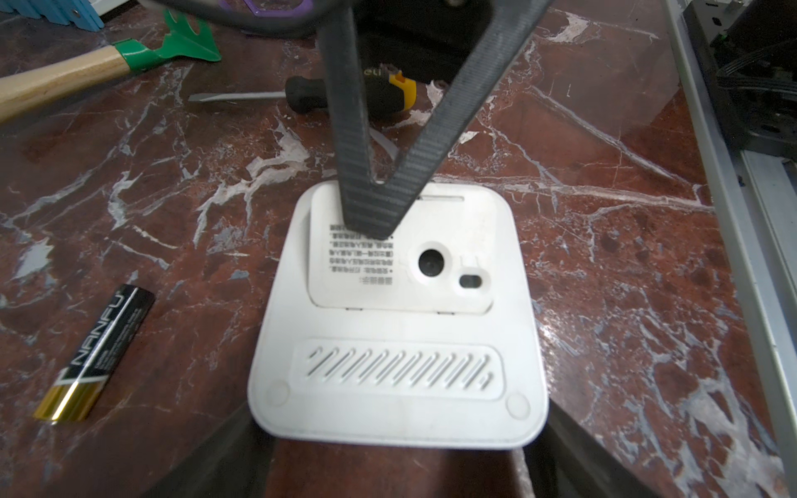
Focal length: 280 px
Length of the alarm?
80 millimetres
Of the two, the battery and the alarm, which one is farther back?
The battery
Depth of the small wooden-handled green rake from the viewer?
196 millimetres
